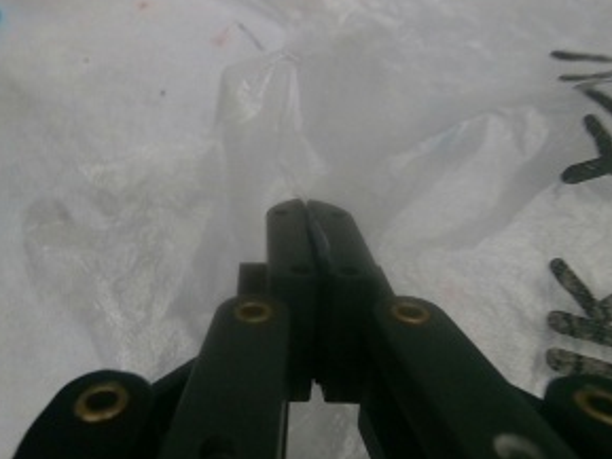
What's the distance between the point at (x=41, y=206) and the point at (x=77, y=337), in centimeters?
~4.6 centimeters
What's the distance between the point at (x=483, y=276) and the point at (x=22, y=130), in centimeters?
~15.5 centimeters
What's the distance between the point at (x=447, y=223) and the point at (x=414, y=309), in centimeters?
~6.7 centimeters
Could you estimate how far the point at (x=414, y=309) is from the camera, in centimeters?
Somewhere near 7.5 centimeters.
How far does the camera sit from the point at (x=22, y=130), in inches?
About 5.9 inches from the camera.
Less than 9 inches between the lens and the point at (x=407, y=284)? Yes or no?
yes
